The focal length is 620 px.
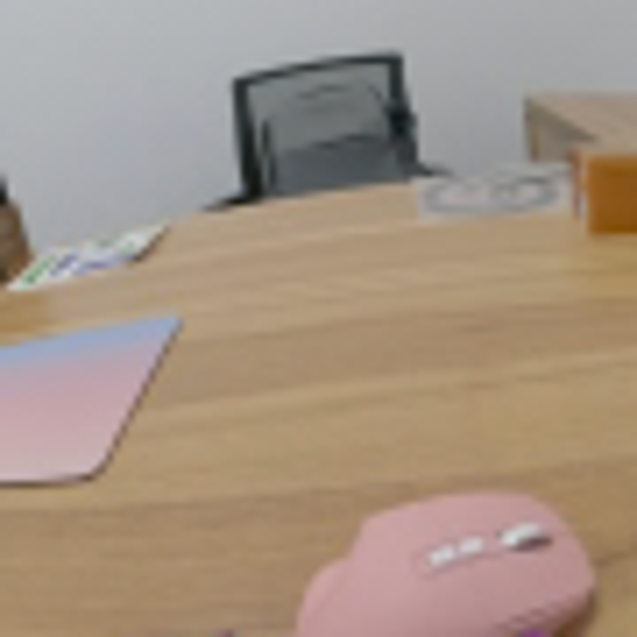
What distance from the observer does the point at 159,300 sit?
1.895ft

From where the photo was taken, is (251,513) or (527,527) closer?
(527,527)

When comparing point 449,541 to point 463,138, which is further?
point 463,138

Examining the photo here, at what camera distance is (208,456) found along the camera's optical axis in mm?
341

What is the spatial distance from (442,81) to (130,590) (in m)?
1.805

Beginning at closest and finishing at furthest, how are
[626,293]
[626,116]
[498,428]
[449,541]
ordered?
[449,541] → [498,428] → [626,293] → [626,116]

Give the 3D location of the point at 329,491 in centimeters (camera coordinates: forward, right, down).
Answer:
(29.7, 0.5, 8.5)

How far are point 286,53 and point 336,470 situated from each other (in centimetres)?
172.5

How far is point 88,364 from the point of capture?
1.569 ft

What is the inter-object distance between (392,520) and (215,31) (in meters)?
1.858

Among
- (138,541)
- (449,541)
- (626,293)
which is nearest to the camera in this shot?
(449,541)

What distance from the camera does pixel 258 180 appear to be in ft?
4.865

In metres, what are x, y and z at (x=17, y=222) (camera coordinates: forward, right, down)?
(0.819, -0.436, -0.150)

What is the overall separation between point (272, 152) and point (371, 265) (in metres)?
0.886

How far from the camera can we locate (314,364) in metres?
0.412

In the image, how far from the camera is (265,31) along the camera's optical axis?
5.747 feet

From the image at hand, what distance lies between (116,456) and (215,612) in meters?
0.149

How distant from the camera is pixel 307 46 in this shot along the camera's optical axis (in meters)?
1.763

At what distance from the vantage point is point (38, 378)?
1.556 ft

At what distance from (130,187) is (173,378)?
5.627 feet

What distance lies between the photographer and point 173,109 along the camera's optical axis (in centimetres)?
187.4

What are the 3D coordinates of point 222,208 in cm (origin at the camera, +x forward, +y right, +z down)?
(141.7, -22.2, -25.8)

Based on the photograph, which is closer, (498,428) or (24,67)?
(498,428)
